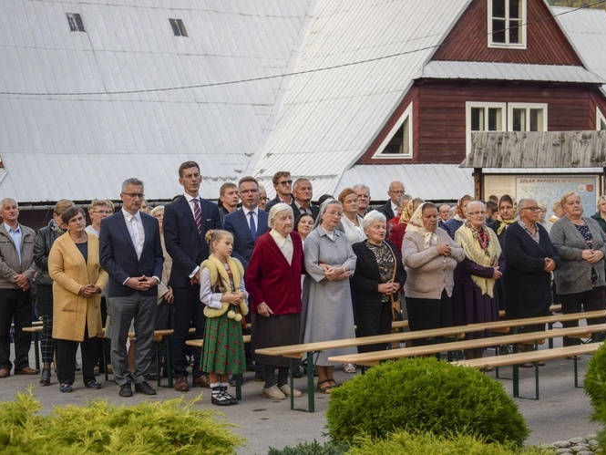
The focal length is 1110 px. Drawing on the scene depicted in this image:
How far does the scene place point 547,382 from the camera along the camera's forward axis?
12.4 m

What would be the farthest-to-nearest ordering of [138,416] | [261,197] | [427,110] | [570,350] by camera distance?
[427,110] > [261,197] > [570,350] > [138,416]

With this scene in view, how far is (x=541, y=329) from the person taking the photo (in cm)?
1380

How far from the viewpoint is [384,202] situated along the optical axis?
27.6 m

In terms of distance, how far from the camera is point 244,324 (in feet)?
41.3

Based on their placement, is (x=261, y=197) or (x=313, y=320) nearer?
(x=313, y=320)

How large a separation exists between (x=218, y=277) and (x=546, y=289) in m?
4.52

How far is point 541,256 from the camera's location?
13220 millimetres

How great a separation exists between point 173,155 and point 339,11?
714cm

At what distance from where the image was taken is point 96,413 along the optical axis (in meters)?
5.94

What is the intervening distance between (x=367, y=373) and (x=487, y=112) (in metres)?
22.5

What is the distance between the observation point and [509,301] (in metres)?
13.6

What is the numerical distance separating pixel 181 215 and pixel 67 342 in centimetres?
183

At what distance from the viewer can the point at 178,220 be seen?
12183 millimetres

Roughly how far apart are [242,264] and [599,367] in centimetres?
458

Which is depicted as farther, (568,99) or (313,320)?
(568,99)

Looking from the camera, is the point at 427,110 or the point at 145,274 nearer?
the point at 145,274

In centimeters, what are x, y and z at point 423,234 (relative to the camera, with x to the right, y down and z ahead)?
(135, 8, 1244)

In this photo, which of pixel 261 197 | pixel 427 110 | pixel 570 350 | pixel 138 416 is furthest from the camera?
pixel 427 110

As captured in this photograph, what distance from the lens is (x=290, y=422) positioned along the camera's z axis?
9.99 meters

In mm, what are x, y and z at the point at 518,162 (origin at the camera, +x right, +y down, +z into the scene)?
(3822, -1145, 19643)

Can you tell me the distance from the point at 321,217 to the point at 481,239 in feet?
7.04

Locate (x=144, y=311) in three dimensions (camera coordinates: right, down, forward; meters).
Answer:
(-1.66, 0.88, 11.64)
